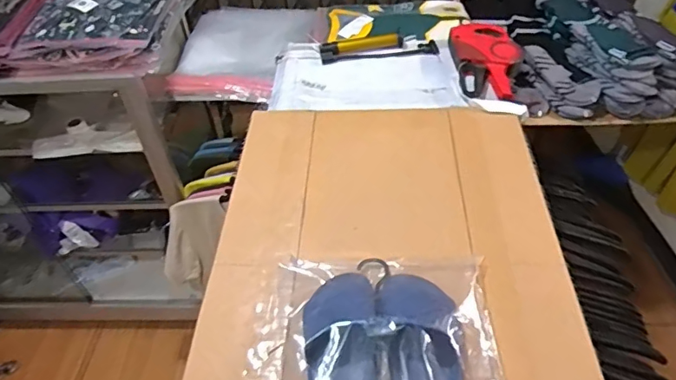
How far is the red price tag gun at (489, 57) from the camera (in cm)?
103.2
